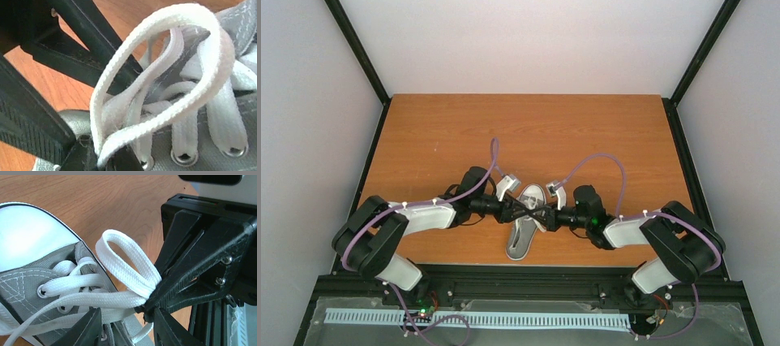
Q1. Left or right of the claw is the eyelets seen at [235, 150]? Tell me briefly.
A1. Right!

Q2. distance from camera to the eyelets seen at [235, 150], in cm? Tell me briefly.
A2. It's about 10.6 centimetres away.

